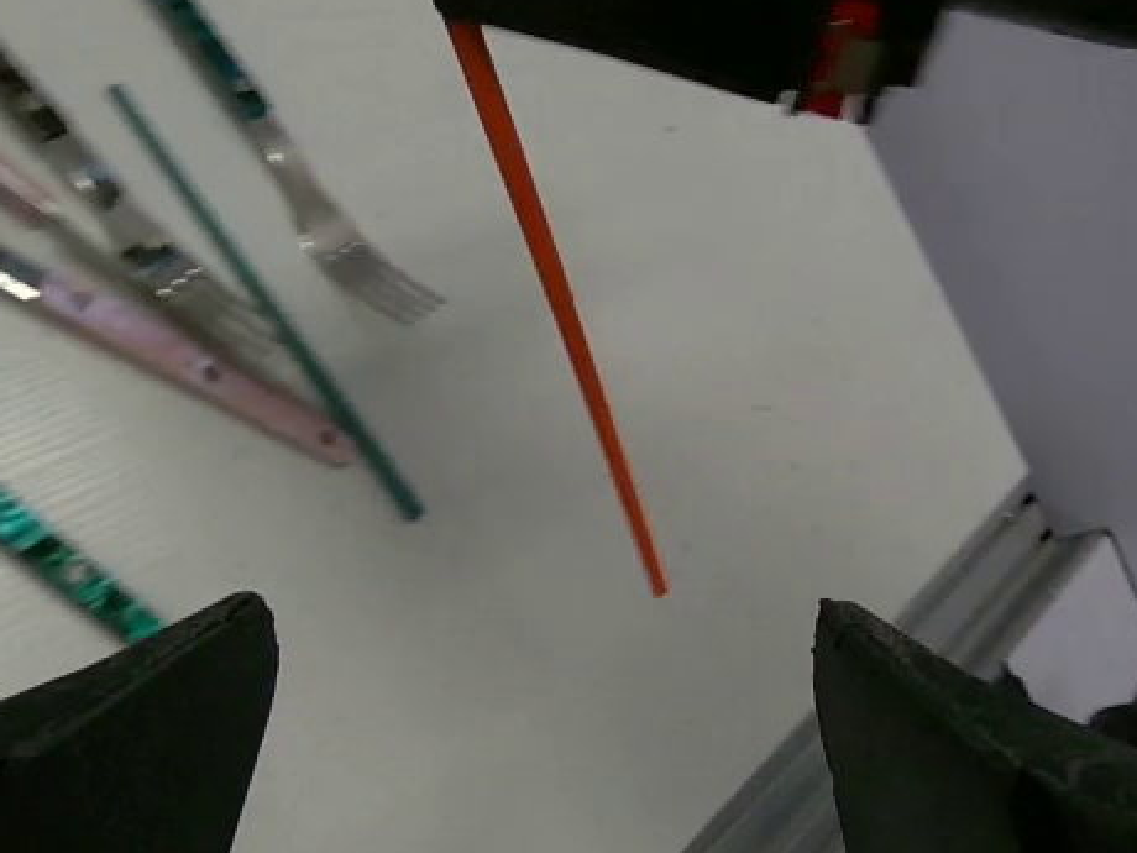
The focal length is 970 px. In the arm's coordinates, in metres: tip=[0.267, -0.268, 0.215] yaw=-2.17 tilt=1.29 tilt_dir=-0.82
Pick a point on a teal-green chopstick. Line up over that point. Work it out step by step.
Teal-green chopstick: at (337, 401)
Spot straight below the gripper: (166, 728)
Error right in the image ≈ 0.044 m
Error up in the image ≈ 0.124 m
Image right, in the arm's axes = (cos(yaw), sin(yaw)) = (cos(-2.17), sin(-2.17)) = (-0.564, -0.826)
Image up, in the arm's axes = (-sin(yaw), cos(yaw)) = (0.826, -0.564)
Move = error right × image right + error up × image up = 0.044 × (-0.564, -0.826) + 0.124 × (0.826, -0.564) = (0.078, -0.106) m
New position = tip + move = (0.267, -0.268) + (0.078, -0.106) = (0.345, -0.374) m
Distance to move = √(0.078² + (-0.106)²) = 0.132 m
Lined up already (within 0.02 m)? 0.132 ≥ 0.02, so no
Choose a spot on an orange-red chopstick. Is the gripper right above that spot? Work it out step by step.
Orange-red chopstick: at (475, 67)
Spot straight below the gripper: (166, 728)
Error right in the image ≈ 0.003 m
Error up in the image ≈ 0.134 m
Image right, in the arm's axes = (cos(yaw), sin(yaw)) = (cos(-2.17), sin(-2.17)) = (-0.564, -0.826)
Image up, in the arm's axes = (-sin(yaw), cos(yaw)) = (0.826, -0.564)
Move = error right × image right + error up × image up = 0.003 × (-0.564, -0.826) + 0.134 × (0.826, -0.564) = (0.109, -0.078) m
New position = tip + move = (0.267, -0.268) + (0.109, -0.078) = (0.376, -0.346) m
Distance to move = √(0.109² + (-0.078)²) = 0.134 m
Lined up (within 0.02 m)? 0.134 ≥ 0.02, so no
